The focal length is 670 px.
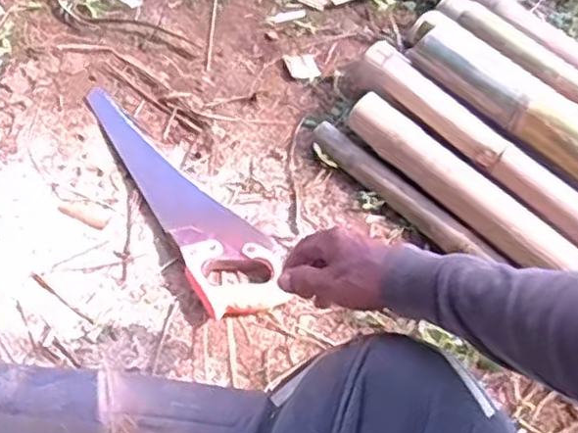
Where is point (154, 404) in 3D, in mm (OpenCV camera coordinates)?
(-128, 177, 622)

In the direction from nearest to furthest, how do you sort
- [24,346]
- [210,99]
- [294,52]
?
[24,346] < [210,99] < [294,52]

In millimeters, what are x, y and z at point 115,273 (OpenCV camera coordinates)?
(-231, 76, 866)

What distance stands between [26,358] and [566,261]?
2.236ft

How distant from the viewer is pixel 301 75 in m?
1.14

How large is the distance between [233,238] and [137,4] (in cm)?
55.2

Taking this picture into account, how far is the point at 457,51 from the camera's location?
103.2cm

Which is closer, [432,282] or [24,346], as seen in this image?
[432,282]

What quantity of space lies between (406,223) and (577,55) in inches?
17.84

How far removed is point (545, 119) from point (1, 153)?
30.54 inches

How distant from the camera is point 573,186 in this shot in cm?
94.0

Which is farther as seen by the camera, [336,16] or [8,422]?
[336,16]

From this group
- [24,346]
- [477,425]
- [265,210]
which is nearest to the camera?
[477,425]

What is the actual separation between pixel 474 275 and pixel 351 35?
0.80 m

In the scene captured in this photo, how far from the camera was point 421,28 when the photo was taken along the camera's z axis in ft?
3.64

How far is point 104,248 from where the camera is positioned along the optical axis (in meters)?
0.89

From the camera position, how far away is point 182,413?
0.63 metres

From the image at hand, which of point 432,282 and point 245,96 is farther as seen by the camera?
point 245,96

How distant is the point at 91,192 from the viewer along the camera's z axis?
942mm

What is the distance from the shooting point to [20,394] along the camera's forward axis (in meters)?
0.59

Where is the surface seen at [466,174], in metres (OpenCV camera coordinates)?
(0.235, -0.056, 0.951)

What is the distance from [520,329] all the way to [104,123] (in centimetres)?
72.4

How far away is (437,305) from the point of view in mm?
538
